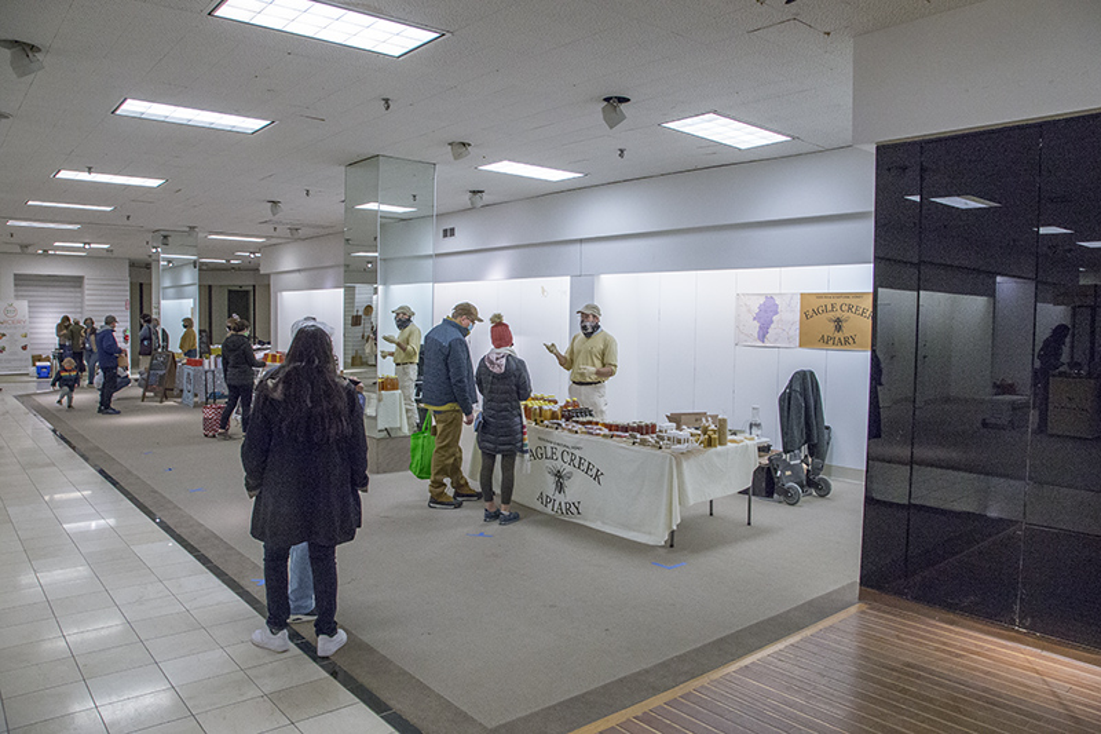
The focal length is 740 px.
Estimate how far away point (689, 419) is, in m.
6.039
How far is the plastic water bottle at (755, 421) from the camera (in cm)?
773.6
